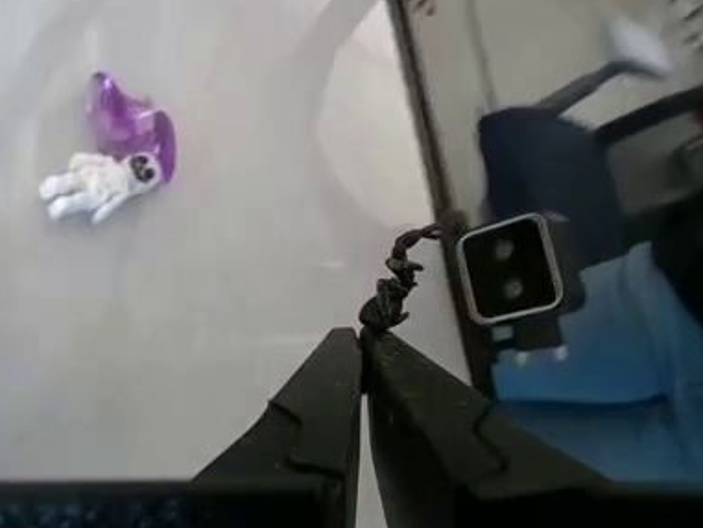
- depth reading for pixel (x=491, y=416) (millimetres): 74
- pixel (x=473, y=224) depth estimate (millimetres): 298
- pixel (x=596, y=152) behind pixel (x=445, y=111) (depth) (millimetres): 978
